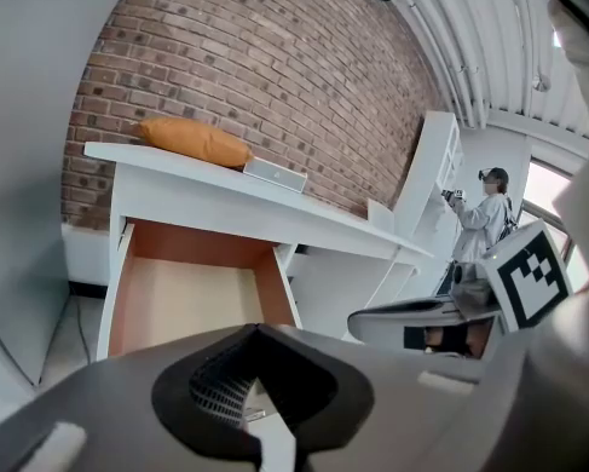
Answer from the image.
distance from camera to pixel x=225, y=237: 33.2 cm.
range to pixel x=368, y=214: 128.0 cm.
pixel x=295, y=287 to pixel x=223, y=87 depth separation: 53.4 cm.
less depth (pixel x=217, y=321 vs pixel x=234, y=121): Pixel x=217, y=321.
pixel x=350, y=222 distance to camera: 35.2 cm.
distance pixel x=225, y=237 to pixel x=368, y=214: 116.0 cm.
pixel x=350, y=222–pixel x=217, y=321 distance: 31.9 cm.
